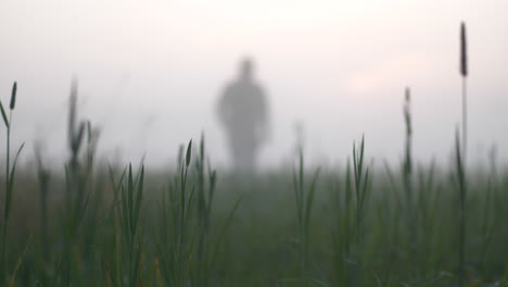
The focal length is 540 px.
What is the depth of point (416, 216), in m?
1.054
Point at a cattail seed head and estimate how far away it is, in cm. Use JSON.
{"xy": [464, 51], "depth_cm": 90.1}
